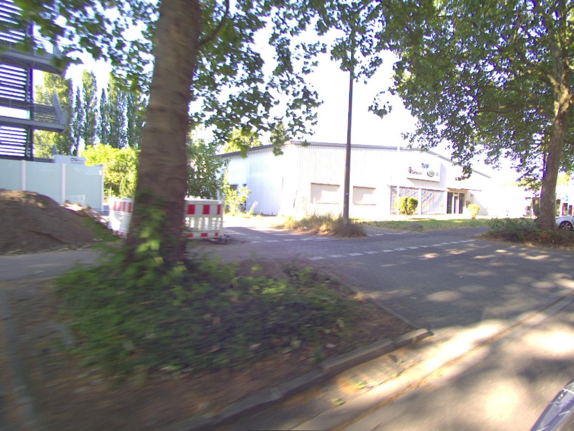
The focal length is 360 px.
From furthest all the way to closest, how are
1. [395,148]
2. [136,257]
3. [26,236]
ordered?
[395,148]
[26,236]
[136,257]

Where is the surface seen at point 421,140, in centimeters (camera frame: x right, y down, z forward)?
(720, -384, 1902)

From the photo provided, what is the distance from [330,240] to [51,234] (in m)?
7.86

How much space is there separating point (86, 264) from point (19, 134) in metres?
21.9

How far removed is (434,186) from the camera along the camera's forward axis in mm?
35176

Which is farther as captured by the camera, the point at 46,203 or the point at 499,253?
the point at 499,253

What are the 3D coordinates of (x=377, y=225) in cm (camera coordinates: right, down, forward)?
(461, 49, 1802)

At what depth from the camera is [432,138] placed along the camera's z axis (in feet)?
65.8

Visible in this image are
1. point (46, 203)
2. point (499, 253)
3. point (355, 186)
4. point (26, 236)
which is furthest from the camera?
point (355, 186)

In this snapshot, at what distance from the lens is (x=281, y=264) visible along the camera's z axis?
7.29 meters

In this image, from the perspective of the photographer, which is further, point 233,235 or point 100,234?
point 233,235

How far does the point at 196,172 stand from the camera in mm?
21841

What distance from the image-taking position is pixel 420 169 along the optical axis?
3311cm

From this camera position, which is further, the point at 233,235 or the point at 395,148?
the point at 395,148

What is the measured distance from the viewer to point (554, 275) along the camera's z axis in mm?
8211

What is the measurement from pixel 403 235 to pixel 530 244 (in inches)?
177

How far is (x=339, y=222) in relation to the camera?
45.0 ft

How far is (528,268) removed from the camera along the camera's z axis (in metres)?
8.88

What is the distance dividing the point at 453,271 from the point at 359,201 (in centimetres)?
2013

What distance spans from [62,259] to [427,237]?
12157 millimetres

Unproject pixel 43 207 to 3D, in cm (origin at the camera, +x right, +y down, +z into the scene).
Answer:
(-571, -18, 838)

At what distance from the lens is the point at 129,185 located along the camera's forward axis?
1182 inches

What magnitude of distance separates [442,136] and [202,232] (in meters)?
15.9
